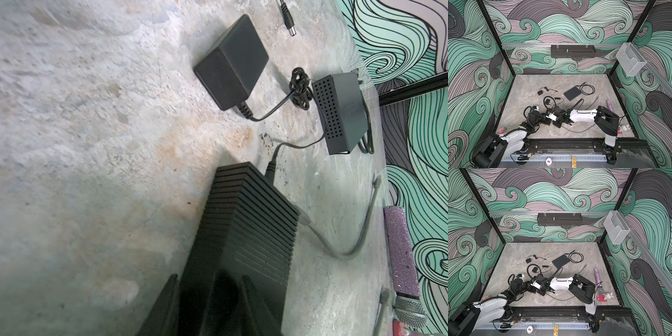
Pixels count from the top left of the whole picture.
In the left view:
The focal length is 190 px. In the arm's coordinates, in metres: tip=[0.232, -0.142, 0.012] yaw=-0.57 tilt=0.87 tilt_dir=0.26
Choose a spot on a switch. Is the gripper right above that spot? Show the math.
Switch: at (248, 224)
Spot straight below the gripper: (204, 286)
Error right in the picture ≈ 0.023 m
Error up in the picture ≈ 0.027 m
Picture right, in the arm's axes = (cos(yaw), sin(yaw)) = (cos(-0.57), sin(-0.57)) = (0.842, -0.540)
Picture up, in the arm's axes = (-sin(yaw), cos(yaw)) = (0.540, 0.842)
Move = error right × picture right + error up × picture up = 0.023 × (0.842, -0.540) + 0.027 × (0.540, 0.842) = (0.034, 0.010) m
Goal = tip + move = (0.232, -0.142) + (0.034, 0.010) = (0.266, -0.132) m
Length of the move = √(0.034² + 0.010²) = 0.035 m
Lined up (within 0.02 m)? 0.035 ≥ 0.02, so no
